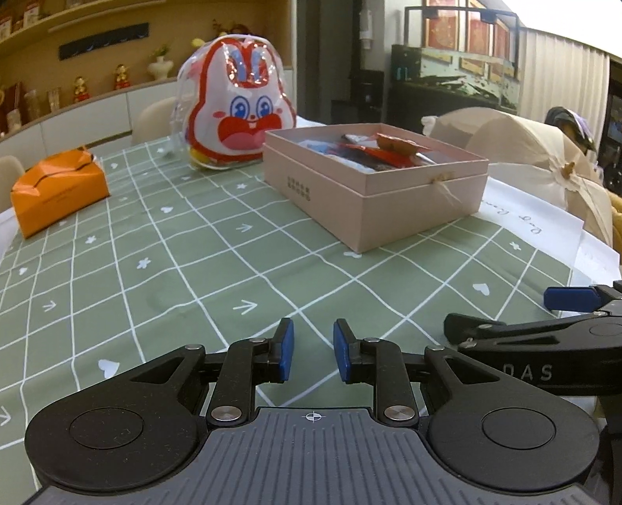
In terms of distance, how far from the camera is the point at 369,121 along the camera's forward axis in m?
2.200

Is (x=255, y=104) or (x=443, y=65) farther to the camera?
(x=443, y=65)

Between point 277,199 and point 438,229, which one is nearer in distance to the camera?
point 438,229

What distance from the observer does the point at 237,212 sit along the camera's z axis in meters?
0.298

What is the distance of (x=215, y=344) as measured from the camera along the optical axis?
158mm

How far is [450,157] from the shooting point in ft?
1.079

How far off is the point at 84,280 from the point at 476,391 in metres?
0.279

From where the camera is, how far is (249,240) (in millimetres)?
252

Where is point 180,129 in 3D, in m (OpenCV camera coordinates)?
(-0.186, -0.175, 0.364)

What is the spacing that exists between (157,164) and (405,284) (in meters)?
0.469

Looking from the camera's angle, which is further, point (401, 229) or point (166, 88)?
point (166, 88)

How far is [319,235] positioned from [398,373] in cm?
19.2

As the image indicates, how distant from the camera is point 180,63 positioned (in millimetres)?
1175

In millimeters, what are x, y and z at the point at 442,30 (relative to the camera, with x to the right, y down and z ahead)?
(1342, -2277, 2122)

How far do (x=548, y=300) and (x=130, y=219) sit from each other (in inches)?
16.57

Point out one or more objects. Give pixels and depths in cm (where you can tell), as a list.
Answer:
- open pink box (373, 194): 21.4 cm
- orange folded box (56, 190)
- rabbit-faced clear bag (240, 112)
- green checked tablecloth (194, 272): 21.4 cm

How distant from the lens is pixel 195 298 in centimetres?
19.0

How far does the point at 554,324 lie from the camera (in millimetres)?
92
